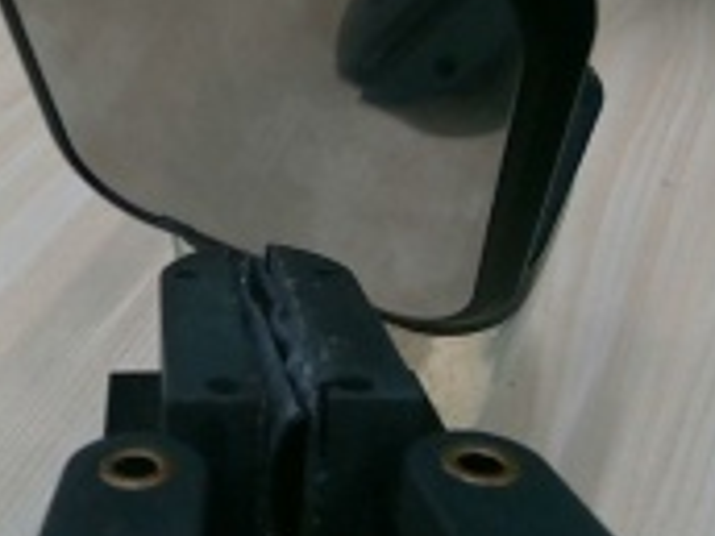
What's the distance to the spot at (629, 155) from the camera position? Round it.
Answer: Approximately 30 centimeters.
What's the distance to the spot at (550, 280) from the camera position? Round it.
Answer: Approximately 26 centimeters.
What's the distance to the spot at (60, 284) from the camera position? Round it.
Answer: Approximately 25 centimeters.
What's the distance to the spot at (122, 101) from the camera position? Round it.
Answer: Approximately 12 centimeters.
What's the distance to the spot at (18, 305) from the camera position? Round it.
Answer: Approximately 24 centimeters.
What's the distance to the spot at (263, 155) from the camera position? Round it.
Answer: Approximately 12 centimeters.
